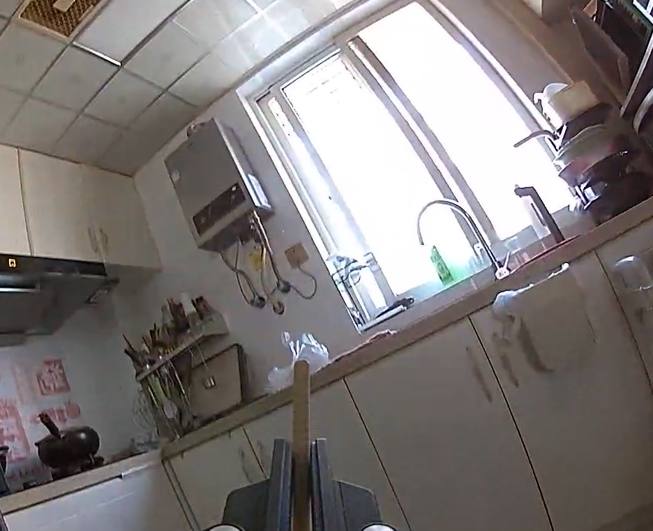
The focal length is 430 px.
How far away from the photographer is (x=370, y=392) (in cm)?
109.5

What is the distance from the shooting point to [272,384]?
4.473 feet

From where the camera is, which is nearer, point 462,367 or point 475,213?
point 462,367

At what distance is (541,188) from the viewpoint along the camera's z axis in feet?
5.117

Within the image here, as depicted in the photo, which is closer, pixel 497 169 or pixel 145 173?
pixel 497 169

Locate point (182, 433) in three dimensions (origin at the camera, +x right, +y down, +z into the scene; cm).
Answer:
(-66.1, 75.2, 177.5)

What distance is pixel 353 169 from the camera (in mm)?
1908

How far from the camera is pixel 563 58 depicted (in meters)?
1.412

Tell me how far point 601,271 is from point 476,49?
129.7 cm

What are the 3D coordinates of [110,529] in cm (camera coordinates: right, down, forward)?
(-65.4, 76.8, 98.9)

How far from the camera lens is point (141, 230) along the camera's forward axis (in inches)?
85.39

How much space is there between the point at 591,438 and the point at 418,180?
1233 millimetres

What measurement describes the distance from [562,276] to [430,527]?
2.416ft

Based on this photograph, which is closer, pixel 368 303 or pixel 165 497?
pixel 165 497

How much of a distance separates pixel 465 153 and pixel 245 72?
118.4cm

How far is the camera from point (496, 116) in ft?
5.516

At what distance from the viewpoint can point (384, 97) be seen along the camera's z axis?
1.892 metres
